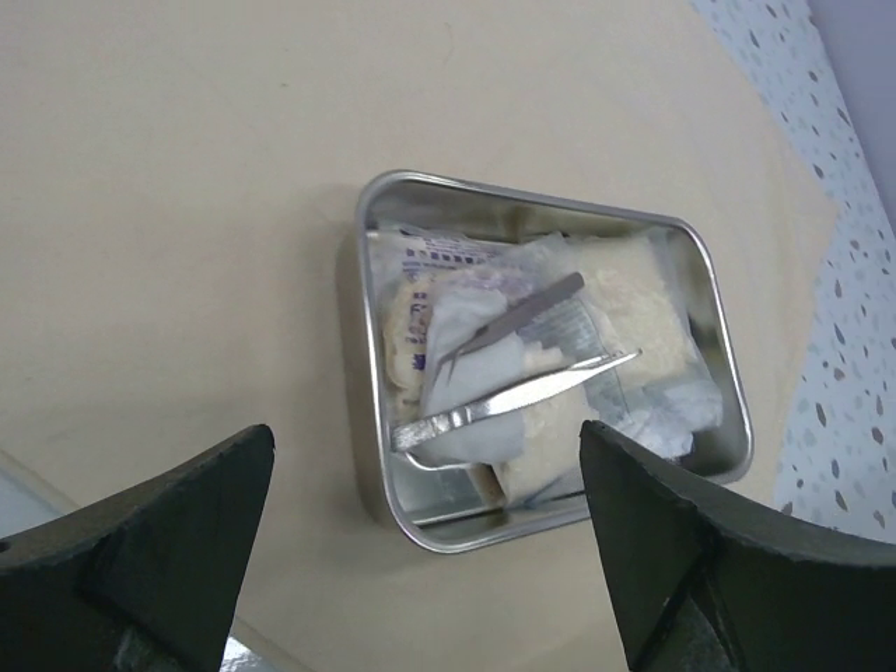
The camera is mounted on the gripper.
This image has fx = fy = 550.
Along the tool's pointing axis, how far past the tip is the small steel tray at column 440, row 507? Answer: 32 mm
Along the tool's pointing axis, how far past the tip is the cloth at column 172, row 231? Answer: 102 mm
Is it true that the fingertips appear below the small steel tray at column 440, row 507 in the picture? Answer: no
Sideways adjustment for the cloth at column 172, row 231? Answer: left by 108 mm
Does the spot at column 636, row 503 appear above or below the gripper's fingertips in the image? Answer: below
